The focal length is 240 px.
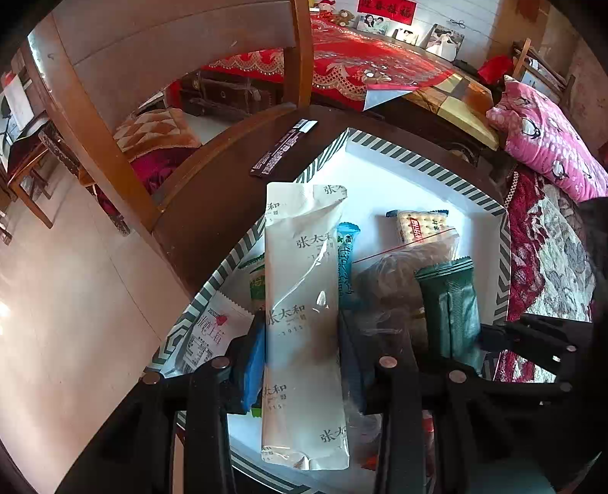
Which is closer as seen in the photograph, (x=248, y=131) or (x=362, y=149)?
(x=362, y=149)

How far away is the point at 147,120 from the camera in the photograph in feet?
1.876

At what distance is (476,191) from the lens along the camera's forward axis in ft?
0.705

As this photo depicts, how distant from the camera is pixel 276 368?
0.098 metres

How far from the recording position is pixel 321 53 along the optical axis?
1.744 feet

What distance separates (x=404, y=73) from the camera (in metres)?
0.487

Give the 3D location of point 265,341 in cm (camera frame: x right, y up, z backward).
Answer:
(-1.8, -4.4, -10.3)

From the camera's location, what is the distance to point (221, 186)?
0.251m

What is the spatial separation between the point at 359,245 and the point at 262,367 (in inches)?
5.73

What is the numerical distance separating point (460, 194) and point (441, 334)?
192 mm

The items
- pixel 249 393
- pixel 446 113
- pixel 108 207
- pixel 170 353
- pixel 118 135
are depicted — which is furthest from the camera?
pixel 118 135

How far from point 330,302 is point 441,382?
0.212 feet

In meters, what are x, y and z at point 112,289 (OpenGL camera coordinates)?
(-0.673, -0.143, -0.615)

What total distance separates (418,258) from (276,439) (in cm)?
14.2

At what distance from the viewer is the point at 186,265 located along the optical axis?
200mm

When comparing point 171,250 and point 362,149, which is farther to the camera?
point 362,149

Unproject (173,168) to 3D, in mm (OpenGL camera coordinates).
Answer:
(-327, 201, -503)

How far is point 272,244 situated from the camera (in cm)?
12.2

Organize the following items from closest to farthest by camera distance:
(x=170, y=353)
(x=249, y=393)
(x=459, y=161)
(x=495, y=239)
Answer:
(x=249, y=393) → (x=170, y=353) → (x=495, y=239) → (x=459, y=161)

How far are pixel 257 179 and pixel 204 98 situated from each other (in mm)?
1048

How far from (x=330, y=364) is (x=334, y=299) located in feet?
0.106

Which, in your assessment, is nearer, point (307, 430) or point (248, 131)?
point (307, 430)

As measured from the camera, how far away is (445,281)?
0.405 ft
